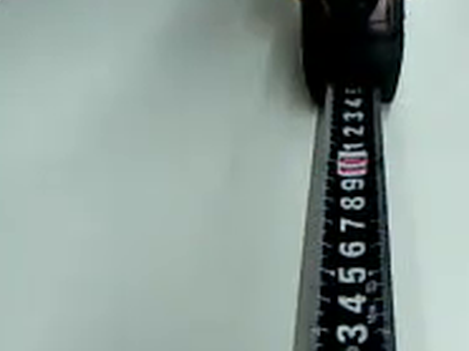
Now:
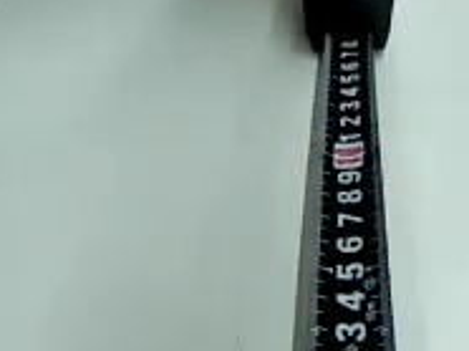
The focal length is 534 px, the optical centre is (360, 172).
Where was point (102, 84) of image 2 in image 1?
[81, 137]
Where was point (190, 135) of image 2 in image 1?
[173, 205]
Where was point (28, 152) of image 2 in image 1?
[0, 214]
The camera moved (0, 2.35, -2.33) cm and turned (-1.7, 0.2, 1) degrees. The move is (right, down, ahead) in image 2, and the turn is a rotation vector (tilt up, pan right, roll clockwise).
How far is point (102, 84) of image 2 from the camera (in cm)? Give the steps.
Match in image 1: (81, 137)
Lens distortion: too large to triangulate
Depth by eye ~ 24.5 cm
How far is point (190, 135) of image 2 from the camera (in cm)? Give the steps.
Match in image 1: (173, 205)
Lens distortion: too large to triangulate
Depth by eye ~ 21.7 cm
